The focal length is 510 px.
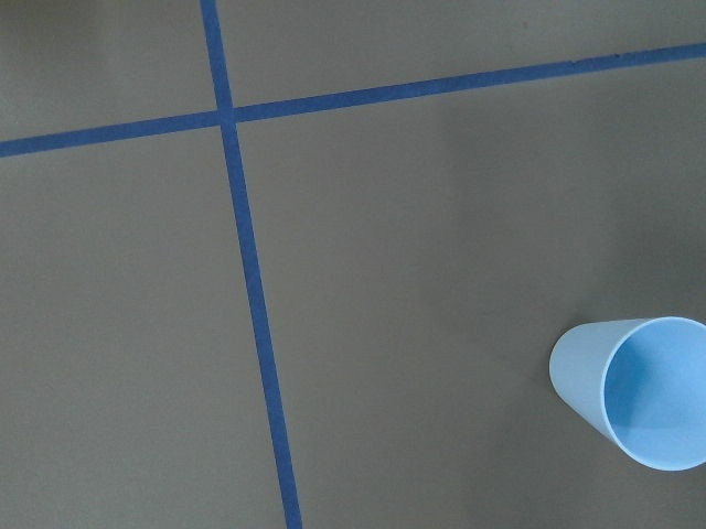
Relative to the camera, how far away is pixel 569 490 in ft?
1.115

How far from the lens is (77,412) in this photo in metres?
0.322

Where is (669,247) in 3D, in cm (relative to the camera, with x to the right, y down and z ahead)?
(21.4, -1.4, 34.7)

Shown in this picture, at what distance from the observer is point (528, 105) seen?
34.3 cm

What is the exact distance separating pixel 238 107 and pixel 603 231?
255mm

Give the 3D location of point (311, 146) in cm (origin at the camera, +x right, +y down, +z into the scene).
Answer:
(-2.7, -7.9, 33.3)

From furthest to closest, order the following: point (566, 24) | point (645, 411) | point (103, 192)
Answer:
point (566, 24) → point (103, 192) → point (645, 411)

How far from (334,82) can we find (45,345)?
0.815 feet

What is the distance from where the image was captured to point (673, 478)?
0.345 m

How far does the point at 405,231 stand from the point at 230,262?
0.115m

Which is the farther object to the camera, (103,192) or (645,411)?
(103,192)

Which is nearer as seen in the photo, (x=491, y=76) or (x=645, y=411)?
(x=645, y=411)

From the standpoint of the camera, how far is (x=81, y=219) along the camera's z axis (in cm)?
32.3

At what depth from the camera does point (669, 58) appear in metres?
0.349

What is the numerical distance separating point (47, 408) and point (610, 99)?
1.372 ft

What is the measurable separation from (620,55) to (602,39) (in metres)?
0.016

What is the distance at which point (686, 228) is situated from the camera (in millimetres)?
348

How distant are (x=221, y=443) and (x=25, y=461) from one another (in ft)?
0.398

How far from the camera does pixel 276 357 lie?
1.081 feet

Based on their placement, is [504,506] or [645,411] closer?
[645,411]

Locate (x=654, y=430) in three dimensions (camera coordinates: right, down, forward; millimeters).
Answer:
(171, 92, 290)

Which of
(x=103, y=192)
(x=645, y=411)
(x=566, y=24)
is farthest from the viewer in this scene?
(x=566, y=24)

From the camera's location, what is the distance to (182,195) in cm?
32.7
